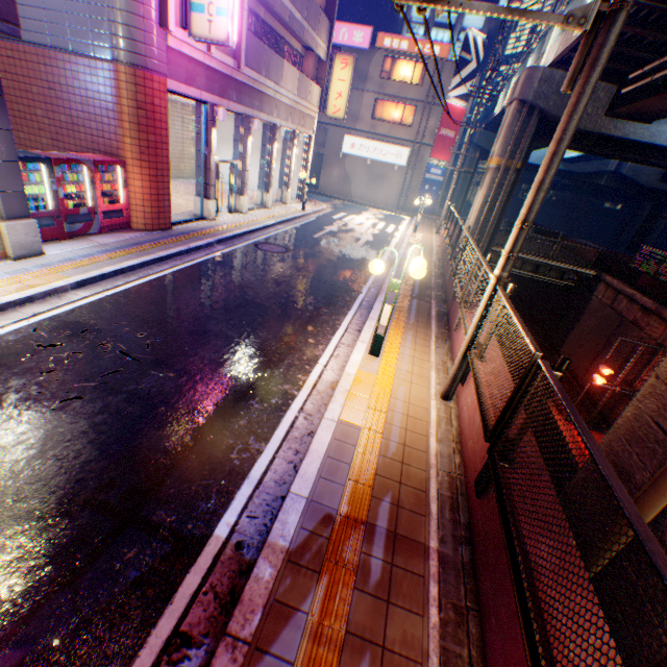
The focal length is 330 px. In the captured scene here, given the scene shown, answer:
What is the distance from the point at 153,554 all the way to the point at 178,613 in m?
0.60

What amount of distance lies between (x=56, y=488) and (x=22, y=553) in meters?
0.68

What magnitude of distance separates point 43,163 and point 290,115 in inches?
546

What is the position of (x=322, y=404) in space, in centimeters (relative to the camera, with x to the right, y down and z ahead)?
(-18, 121, 563)

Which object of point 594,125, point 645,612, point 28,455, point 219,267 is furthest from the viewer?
point 594,125

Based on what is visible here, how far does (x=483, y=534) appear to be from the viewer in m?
3.50

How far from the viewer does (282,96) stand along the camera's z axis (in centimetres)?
1683

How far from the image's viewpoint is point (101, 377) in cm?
521

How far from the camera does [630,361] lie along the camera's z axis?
15.3 metres

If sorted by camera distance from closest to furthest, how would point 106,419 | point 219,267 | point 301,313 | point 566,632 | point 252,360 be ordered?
point 566,632
point 106,419
point 252,360
point 301,313
point 219,267

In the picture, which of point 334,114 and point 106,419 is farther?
point 334,114

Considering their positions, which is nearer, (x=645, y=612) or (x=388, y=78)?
(x=645, y=612)

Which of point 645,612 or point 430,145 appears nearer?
point 645,612

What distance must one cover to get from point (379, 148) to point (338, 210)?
922cm

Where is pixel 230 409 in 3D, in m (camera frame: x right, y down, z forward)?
(-1.59, 1.17, 5.16)

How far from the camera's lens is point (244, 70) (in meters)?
13.1

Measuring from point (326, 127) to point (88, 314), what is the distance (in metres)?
31.0

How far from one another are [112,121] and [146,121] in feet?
3.17

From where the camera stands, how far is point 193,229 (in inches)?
497

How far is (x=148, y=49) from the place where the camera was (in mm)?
9242

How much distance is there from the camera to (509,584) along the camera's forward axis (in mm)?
2783

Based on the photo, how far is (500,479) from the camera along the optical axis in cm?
312

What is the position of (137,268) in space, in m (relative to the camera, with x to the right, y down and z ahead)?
(-5.22, -1.73, 8.87)
